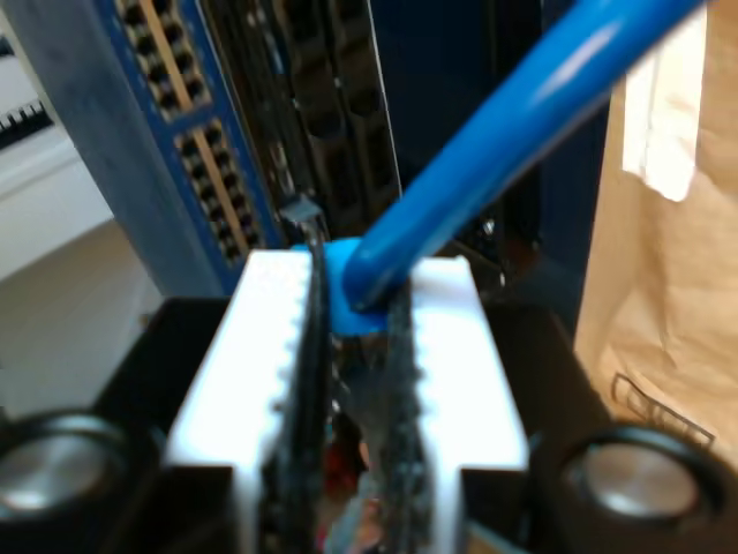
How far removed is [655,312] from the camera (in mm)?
477

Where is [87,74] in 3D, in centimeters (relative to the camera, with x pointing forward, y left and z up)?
(38.2, 15.7, 10.8)

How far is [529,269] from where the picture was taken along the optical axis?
25.61 inches

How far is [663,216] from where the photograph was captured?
0.438m

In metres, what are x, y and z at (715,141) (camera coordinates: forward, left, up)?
(0.379, -0.181, 0.071)

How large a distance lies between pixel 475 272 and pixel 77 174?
2.814 metres

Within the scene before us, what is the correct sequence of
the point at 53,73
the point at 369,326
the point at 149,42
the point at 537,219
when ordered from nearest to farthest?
the point at 369,326 < the point at 149,42 < the point at 53,73 < the point at 537,219

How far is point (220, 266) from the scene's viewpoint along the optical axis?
415 mm

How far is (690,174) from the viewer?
405 millimetres

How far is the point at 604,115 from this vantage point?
48.3cm

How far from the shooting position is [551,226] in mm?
605

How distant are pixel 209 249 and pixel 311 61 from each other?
0.398 feet

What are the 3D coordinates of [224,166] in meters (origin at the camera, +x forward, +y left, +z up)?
(0.382, 0.083, 0.058)

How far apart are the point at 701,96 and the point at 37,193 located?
120.21 inches

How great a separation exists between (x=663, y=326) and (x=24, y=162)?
2.932 metres

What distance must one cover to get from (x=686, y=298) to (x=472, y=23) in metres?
0.227

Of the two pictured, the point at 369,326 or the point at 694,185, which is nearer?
the point at 369,326

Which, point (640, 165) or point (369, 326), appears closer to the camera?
point (369, 326)

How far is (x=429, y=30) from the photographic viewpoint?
1.608 feet

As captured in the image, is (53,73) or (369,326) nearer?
(369,326)

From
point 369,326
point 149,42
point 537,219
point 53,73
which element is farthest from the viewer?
point 537,219

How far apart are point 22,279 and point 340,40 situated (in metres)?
3.311

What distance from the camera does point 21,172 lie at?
9.443ft
